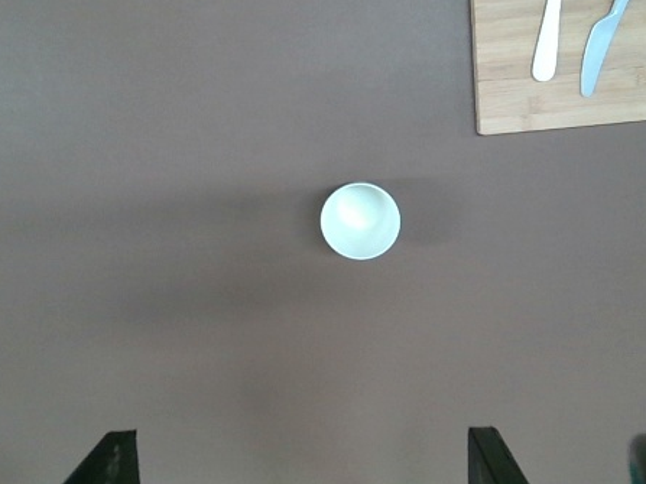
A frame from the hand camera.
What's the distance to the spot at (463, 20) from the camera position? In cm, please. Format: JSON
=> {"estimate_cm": 56.4}
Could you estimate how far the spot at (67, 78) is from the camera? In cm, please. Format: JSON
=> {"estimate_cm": 60.7}
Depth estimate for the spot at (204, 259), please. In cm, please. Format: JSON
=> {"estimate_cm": 64.8}
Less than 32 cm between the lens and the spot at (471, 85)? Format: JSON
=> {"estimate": false}
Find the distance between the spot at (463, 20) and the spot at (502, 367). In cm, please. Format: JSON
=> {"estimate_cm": 39.3}
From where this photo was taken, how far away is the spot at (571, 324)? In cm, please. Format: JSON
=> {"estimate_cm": 63.8}
